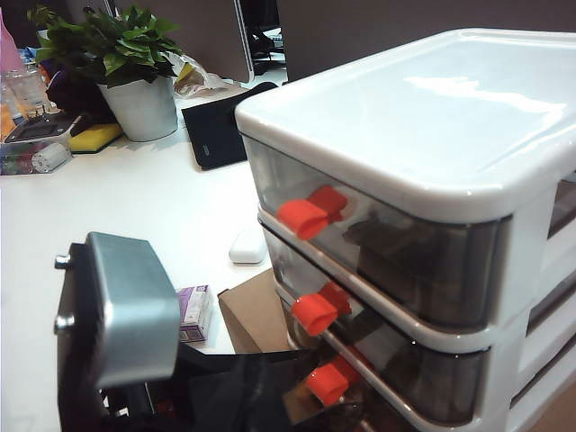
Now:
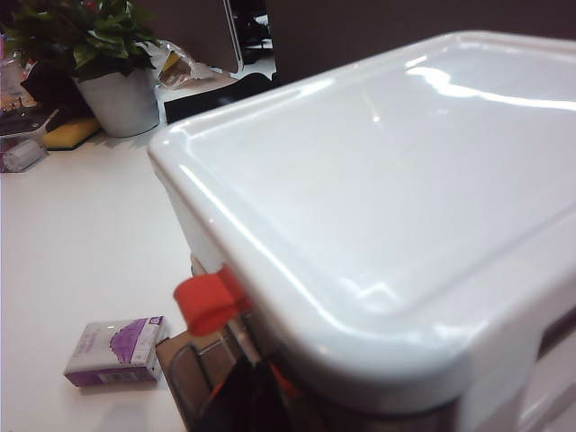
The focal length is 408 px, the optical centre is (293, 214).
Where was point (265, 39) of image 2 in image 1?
[272, 52]
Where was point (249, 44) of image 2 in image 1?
[257, 57]
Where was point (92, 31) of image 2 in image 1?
[121, 41]
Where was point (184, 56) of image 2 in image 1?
[197, 67]
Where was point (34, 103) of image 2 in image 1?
[57, 110]
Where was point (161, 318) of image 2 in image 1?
[206, 286]
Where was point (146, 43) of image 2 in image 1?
[167, 53]
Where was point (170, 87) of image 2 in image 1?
[184, 97]
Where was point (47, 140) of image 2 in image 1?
[72, 144]
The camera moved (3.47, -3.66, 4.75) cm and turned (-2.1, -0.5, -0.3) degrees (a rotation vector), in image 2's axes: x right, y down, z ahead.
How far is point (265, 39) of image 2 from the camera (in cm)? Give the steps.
Match in image 1: (272, 52)
Lens distortion: small
Without the rotation = (272, 52) rotated by (2.1, 0.5, 0.3) degrees = (276, 34)
Shift in x = 276 - 265 = 11 px
Pixels from centre = 276 - 293 = -17 px
Depth = (focal length * move right - pixels from centre * move ahead) / shift = (408 * 3.47 - (-17) * 4.75) / 11 = (1415.76 - (-80.75)) / 11 = 1496.51 / 11 = 136.0 cm
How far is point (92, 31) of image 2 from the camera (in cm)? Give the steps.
Match in image 1: (121, 41)
Lens distortion: small
Without the rotation = (121, 41) rotated by (2.1, 0.5, 0.3) degrees = (123, 23)
Shift in x = 123 - 92 = 31 px
Pixels from centre = 123 - 293 = -170 px
Depth = (focal length * move right - pixels from centre * move ahead) / shift = (408 * 3.47 - (-170) * 4.75) / 31 = (1415.76 - (-807.5)) / 31 = 2223.26 / 31 = 71.7 cm
